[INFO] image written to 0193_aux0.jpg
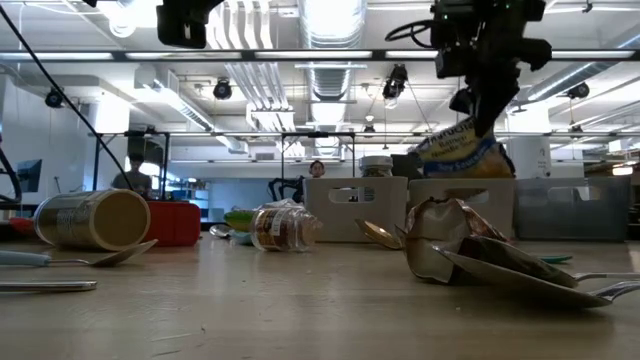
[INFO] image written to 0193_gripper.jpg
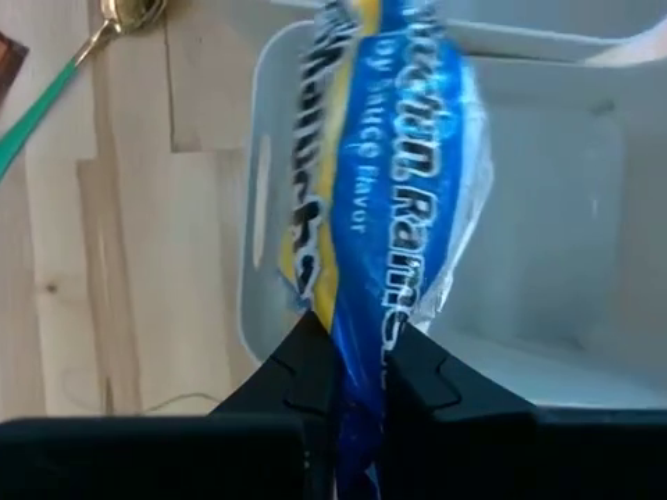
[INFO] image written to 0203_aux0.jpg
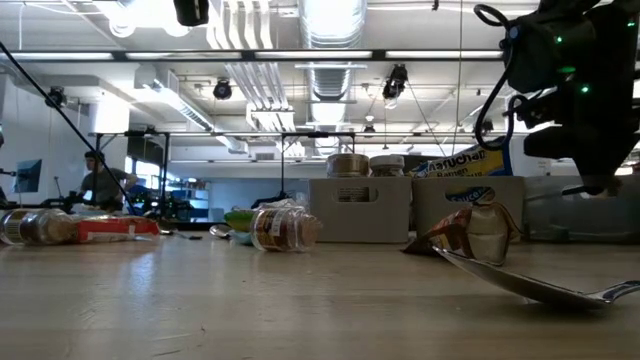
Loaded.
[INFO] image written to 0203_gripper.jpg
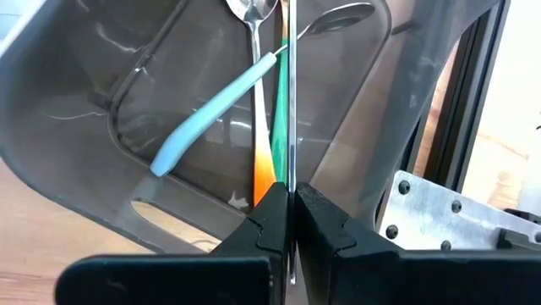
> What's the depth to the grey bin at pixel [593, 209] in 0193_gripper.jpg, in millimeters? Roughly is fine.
The camera is 253 mm from the grey bin at pixel [593, 209] in 0193_gripper.jpg.
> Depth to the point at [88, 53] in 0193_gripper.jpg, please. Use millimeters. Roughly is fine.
Somewhere near 249 mm.
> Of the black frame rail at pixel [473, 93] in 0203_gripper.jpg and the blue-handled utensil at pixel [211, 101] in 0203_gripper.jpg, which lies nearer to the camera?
I'd say the blue-handled utensil.
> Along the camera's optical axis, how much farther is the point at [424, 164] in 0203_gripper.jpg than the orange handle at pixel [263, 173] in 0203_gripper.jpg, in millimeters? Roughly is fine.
54 mm, approximately.
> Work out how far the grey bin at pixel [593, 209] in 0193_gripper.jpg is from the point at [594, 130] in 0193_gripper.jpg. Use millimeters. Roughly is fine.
Around 42 mm, point to point.
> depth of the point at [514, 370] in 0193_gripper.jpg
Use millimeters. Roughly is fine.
It's about 256 mm away.
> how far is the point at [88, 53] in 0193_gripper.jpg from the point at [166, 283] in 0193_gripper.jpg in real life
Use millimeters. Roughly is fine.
Straight line: 139 mm.
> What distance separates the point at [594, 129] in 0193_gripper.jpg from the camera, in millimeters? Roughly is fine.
Roughly 251 mm from the viewpoint.
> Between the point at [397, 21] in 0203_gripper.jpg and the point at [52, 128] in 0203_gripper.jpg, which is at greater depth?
The point at [397, 21] in 0203_gripper.jpg is further.
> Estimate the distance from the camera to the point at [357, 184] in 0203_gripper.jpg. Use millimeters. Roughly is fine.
I'd say 193 mm.
